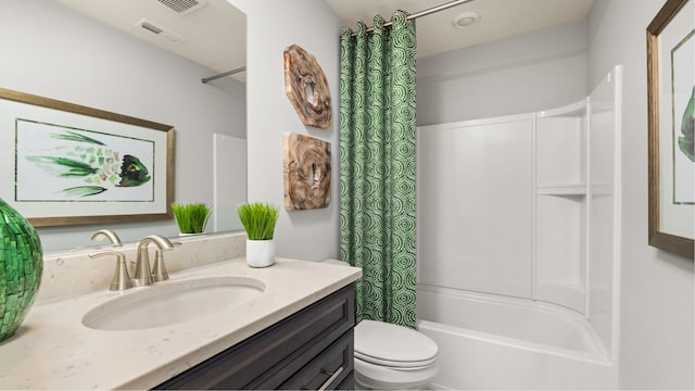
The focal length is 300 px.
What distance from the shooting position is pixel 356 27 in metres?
2.19

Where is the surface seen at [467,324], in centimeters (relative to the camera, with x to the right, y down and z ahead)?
(93, 100, 236)

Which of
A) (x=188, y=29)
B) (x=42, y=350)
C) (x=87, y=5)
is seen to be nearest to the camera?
(x=42, y=350)

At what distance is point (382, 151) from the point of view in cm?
200

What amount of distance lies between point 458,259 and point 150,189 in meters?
2.20

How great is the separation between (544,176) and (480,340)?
4.22 feet

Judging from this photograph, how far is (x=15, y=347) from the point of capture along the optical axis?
53cm

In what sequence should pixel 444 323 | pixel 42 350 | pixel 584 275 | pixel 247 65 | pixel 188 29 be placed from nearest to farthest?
pixel 42 350 < pixel 188 29 < pixel 247 65 < pixel 584 275 < pixel 444 323

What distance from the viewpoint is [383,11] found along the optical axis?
2.06 metres

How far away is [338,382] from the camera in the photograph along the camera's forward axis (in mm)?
967

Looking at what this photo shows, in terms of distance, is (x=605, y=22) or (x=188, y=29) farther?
(x=605, y=22)

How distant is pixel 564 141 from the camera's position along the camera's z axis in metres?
2.14

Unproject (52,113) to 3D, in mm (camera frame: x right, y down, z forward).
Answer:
(-765, -213, 786)

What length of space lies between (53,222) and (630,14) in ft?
7.20

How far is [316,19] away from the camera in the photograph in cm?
189

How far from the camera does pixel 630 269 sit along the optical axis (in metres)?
1.31

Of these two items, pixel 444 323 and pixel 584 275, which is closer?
pixel 584 275

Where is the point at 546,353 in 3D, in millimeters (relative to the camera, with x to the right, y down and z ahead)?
(998, 792, 1518)

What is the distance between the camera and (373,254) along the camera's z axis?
200 centimetres

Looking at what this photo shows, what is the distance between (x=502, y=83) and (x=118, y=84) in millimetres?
2519

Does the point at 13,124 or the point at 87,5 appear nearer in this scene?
the point at 13,124

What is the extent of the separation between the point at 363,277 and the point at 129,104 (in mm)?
1578

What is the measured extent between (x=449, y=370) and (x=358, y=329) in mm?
621
